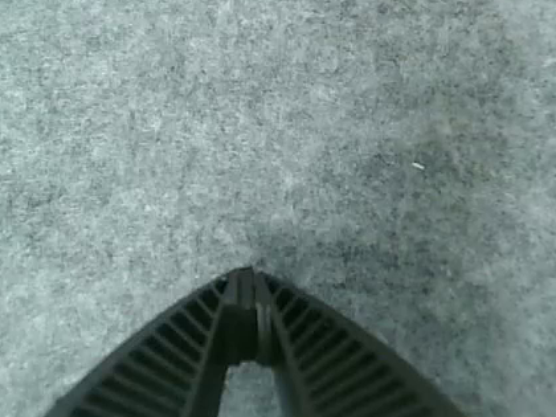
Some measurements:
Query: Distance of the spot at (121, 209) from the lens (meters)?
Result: Roughly 0.164m.
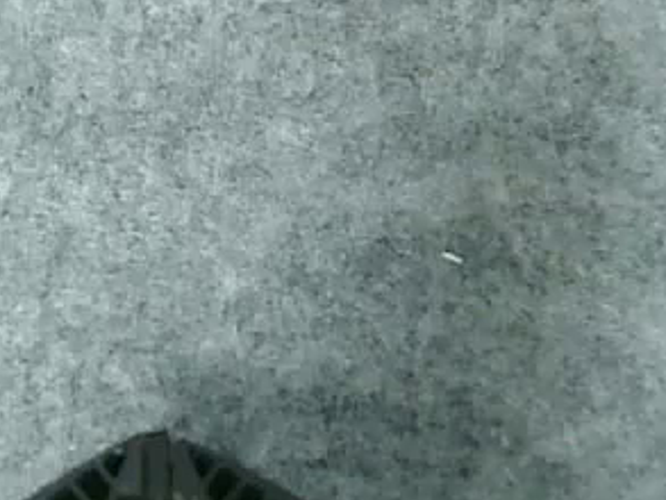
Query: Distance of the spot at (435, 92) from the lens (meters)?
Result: Roughly 0.182m.
